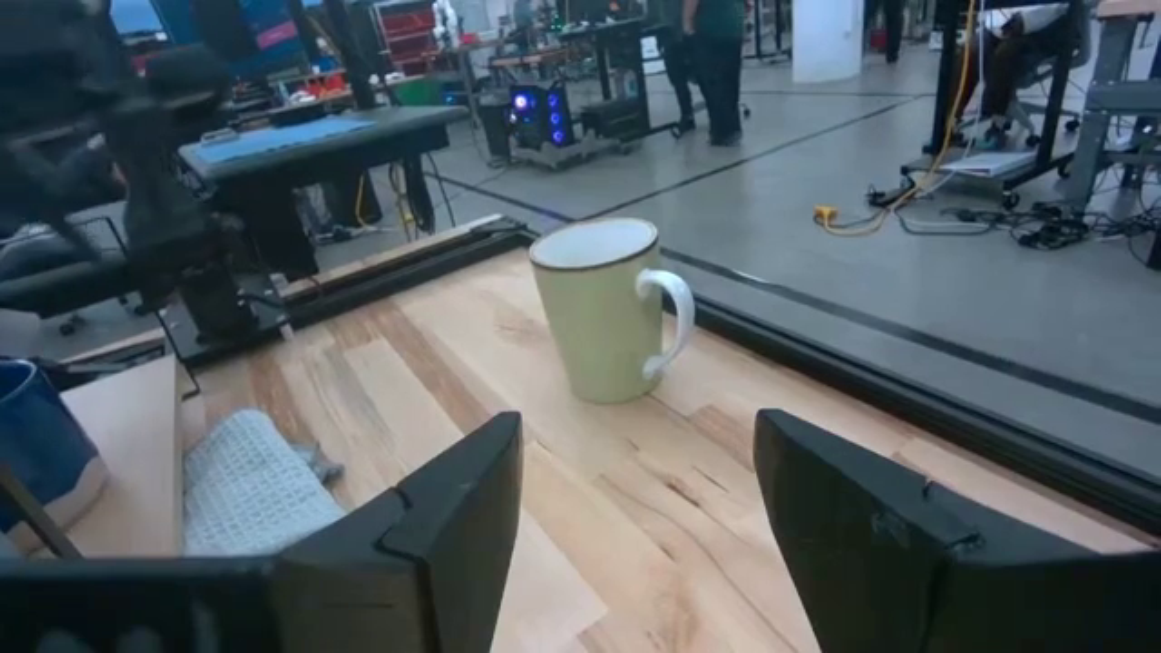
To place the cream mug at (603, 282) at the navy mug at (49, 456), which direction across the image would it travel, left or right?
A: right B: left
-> B
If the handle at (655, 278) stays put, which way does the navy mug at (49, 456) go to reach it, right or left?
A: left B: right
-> B
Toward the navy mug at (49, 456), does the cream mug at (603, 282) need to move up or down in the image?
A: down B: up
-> A
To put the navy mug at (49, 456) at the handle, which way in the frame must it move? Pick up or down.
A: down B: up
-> B
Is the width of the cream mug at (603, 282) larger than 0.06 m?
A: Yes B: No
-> A
